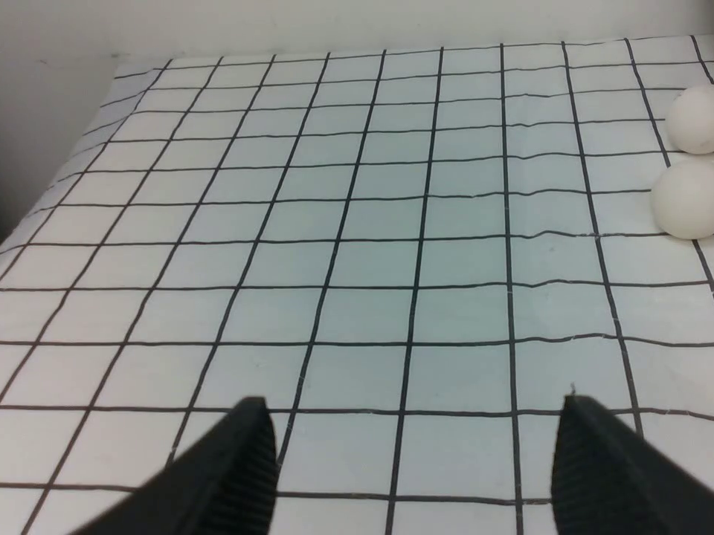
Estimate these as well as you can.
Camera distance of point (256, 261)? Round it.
15 inches
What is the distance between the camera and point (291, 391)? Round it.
12 inches
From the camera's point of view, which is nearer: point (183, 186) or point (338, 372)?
Point (338, 372)
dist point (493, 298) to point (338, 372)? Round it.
3 inches
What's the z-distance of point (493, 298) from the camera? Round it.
13 inches
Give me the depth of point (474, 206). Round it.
15 inches
